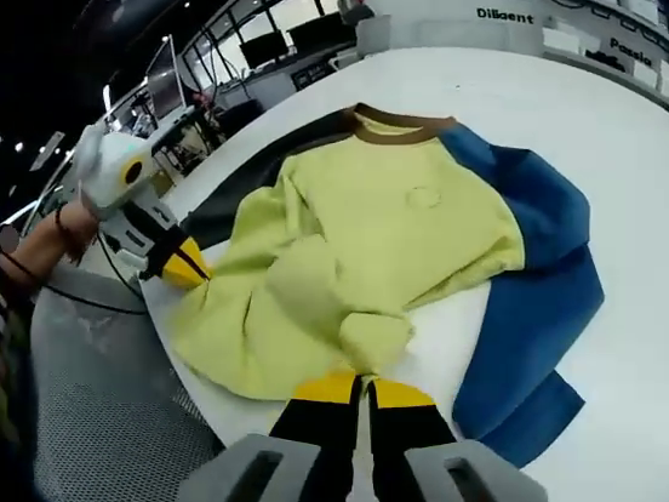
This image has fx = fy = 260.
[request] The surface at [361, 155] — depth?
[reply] 28.2 centimetres
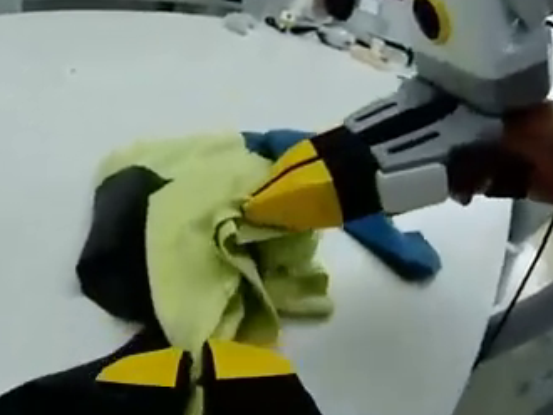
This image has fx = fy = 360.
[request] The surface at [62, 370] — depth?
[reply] 14.0 centimetres
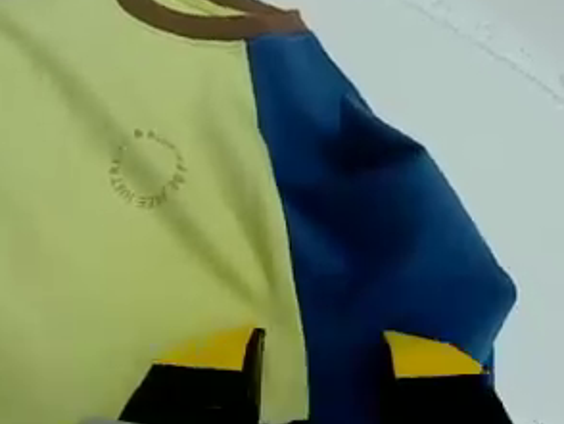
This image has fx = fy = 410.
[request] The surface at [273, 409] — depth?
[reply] 11.3 centimetres
